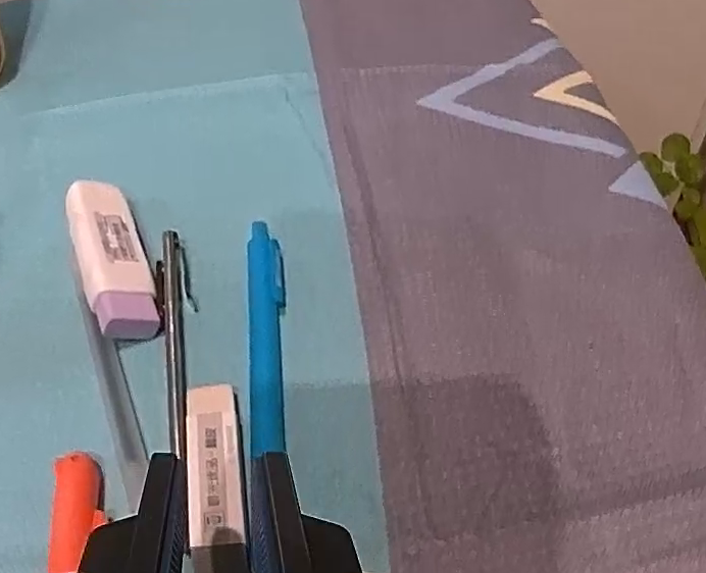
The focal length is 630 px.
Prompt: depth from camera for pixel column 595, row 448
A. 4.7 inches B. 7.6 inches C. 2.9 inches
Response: B

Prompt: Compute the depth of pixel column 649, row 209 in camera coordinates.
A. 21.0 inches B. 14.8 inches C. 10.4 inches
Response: C

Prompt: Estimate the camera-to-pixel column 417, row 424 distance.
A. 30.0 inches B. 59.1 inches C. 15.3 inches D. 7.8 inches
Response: D

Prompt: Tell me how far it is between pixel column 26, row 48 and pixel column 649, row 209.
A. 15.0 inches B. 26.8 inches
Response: A

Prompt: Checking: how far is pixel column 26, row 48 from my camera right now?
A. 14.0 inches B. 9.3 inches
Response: A

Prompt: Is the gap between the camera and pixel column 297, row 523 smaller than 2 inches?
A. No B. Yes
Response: A

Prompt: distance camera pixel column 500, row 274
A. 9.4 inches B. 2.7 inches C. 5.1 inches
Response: A

